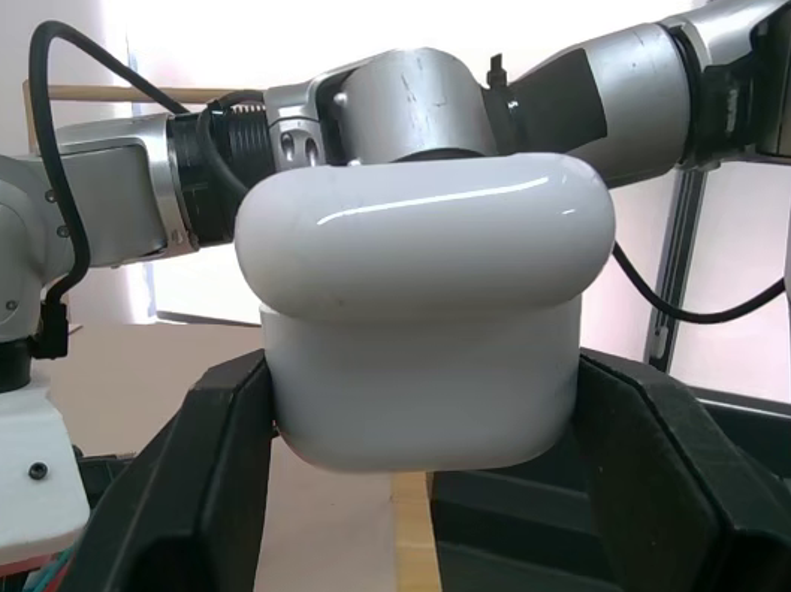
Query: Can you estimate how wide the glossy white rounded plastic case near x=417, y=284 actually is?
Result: 4.7 cm
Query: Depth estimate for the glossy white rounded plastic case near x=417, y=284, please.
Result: 7.7 cm
